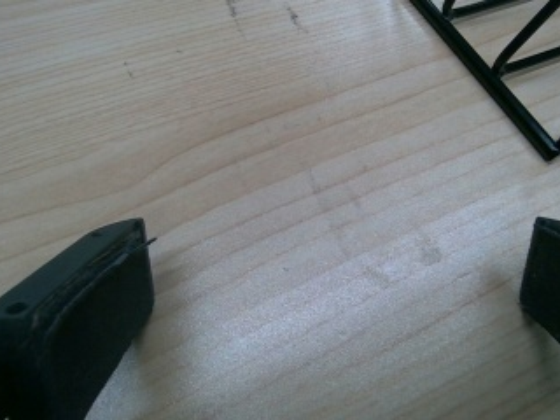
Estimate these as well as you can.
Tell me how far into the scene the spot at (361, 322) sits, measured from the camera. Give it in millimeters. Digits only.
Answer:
98
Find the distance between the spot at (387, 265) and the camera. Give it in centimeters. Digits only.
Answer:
10.4
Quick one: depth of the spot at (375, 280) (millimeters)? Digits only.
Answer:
102
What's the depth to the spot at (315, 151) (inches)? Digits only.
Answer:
4.7
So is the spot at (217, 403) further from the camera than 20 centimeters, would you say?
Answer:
no
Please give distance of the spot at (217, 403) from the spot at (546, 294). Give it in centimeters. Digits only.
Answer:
7.8
